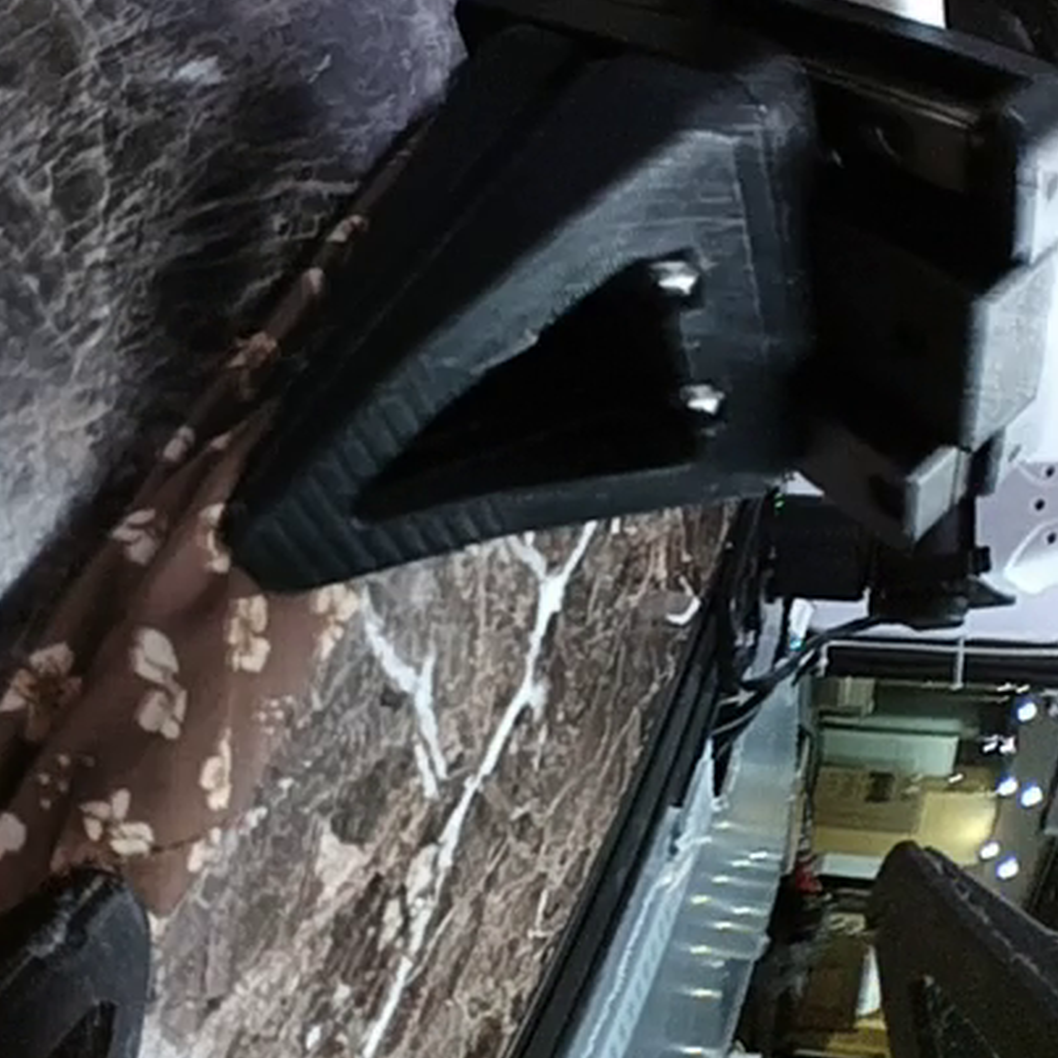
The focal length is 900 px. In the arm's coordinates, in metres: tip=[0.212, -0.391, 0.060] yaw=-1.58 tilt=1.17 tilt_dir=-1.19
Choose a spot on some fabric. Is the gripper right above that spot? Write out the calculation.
Fabric: at (124, 754)
Where the gripper would land: (225, 842)
Offset right in the image ≈ -0.016 m
Offset up in the image ≈ 0.020 m
Image right, in the arm's axes = (cos(yaw), sin(yaw)) = (cos(-1.58), sin(-1.58)) = (-0.009, -1.000)
Image up, in the arm's axes = (-sin(yaw), cos(yaw)) = (1.000, -0.009)
Move = offset right × image right + offset up × image up = -0.016 × (-0.009, -1.000) + 0.020 × (1.000, -0.009) = (0.020, 0.016) m
Target = tip + move = (0.212, -0.391) + (0.020, 0.016) = (0.232, -0.375) m
Length of the move = √(0.020² + 0.016²) = 0.026 m
Lined up (within 0.02 m)? 0.026 ≥ 0.02, so no
